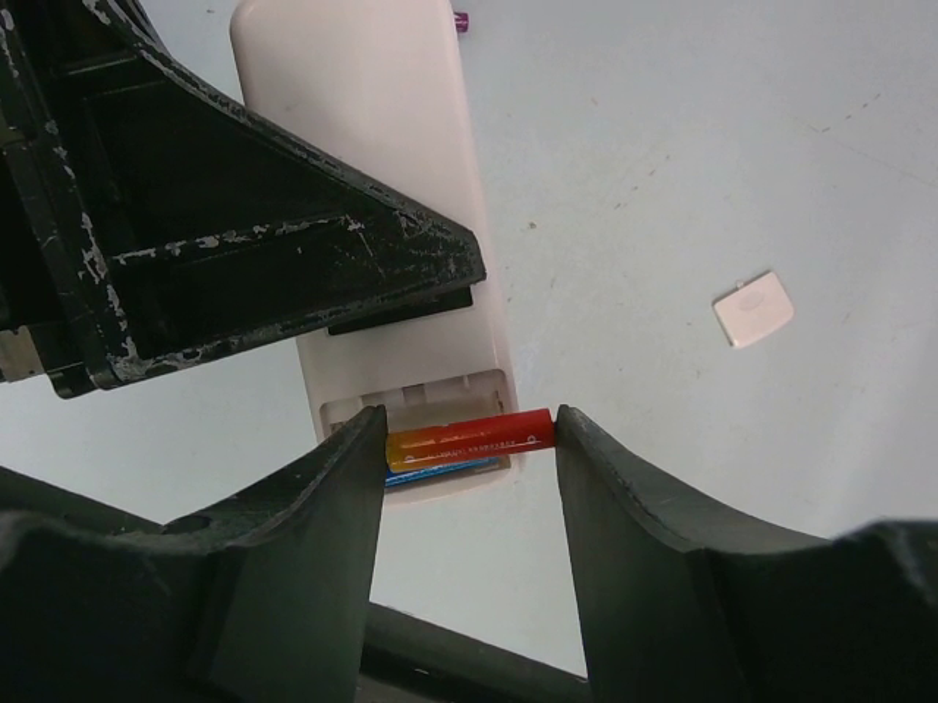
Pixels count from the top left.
From the wrist camera view, how far is the small white cover plate from the fingertips? It's 294 mm.
How far is the fingertip position from the red battery? About 6 mm straight-line.
